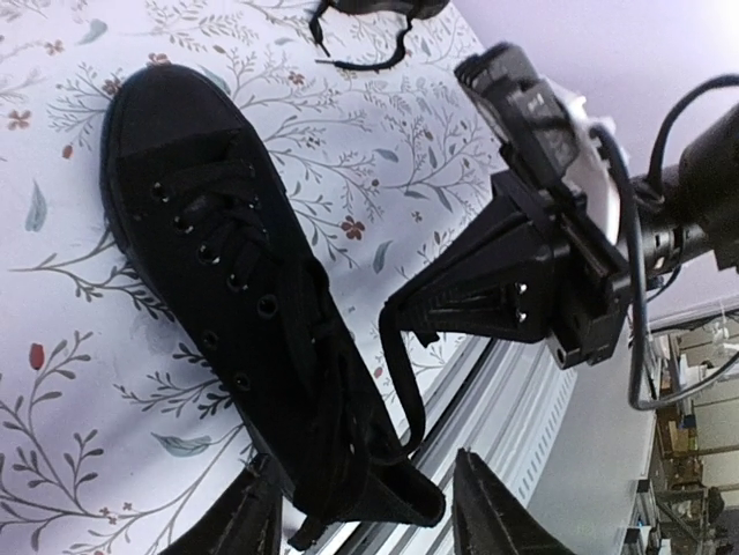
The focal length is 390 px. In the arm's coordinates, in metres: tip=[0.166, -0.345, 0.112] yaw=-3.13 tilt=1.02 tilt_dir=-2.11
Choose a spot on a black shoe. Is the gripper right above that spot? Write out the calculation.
Black shoe: at (203, 222)
Where the gripper would land: (224, 441)
Offset right in the image ≈ -0.034 m
Offset up in the image ≈ 0.087 m
Image right, in the arm's axes = (cos(yaw), sin(yaw)) = (cos(-3.13), sin(-3.13)) = (-1.000, -0.012)
Image up, in the arm's axes = (-sin(yaw), cos(yaw)) = (0.012, -1.000)
Move = offset right × image right + offset up × image up = -0.034 × (-1.000, -0.012) + 0.087 × (0.012, -1.000) = (0.035, -0.087) m
Target = tip + move = (0.166, -0.345) + (0.035, -0.087) = (0.201, -0.432) m
Distance to move = √(0.035² + (-0.087)²) = 0.094 m
Lined up (within 0.02 m)? 0.094 ≥ 0.02, so no
